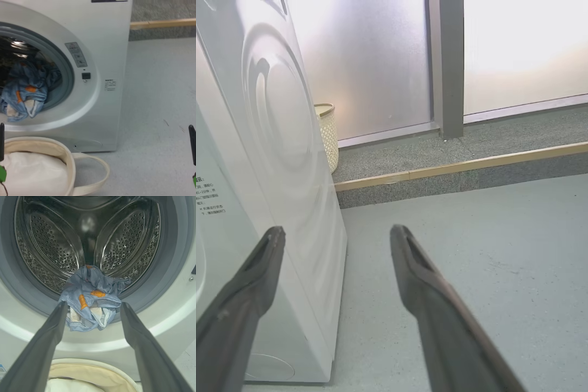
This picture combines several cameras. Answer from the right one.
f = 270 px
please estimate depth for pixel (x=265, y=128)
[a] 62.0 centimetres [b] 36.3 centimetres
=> b
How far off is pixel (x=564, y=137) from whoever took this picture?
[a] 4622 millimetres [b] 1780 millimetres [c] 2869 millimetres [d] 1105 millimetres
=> d
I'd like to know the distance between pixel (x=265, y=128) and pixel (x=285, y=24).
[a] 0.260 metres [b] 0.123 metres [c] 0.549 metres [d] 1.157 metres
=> a
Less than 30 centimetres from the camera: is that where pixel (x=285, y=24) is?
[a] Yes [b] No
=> b
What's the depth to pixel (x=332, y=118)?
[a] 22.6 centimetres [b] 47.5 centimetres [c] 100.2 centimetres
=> c
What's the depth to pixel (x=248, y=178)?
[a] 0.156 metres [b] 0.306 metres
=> b
